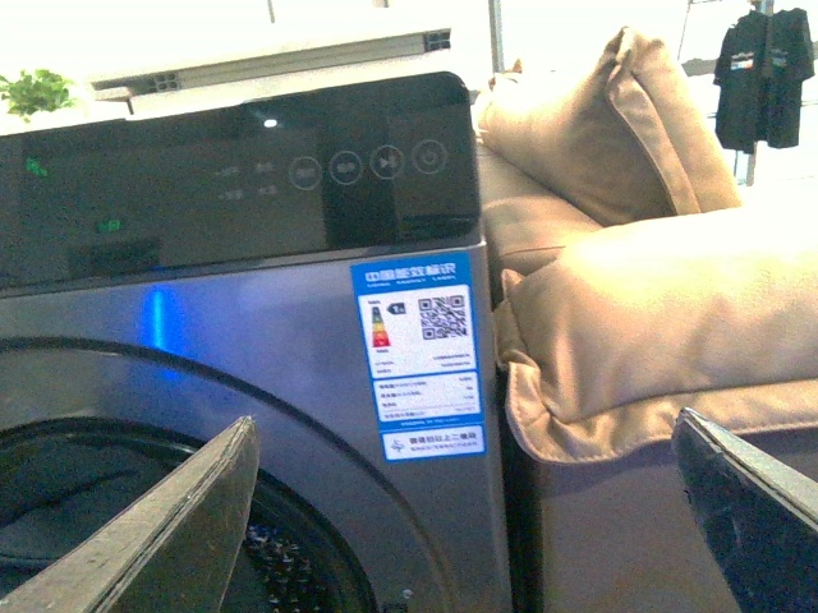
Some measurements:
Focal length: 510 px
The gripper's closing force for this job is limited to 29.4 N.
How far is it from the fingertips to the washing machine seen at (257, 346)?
about 233 mm
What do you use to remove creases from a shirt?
An iron
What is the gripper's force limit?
The gripper's closing force is limited to 29.4 N.
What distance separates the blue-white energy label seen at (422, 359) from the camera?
about 310 mm
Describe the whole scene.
A grey front-loading appliance with a dark control panel and a blue and white label stands on the left. Beside it on the right is a padded tan seat with cushions, and dark clothing hangs in the background. Two gripper fingers reach in from the bottom corners.
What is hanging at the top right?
A dark T-shirt
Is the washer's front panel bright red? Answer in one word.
No
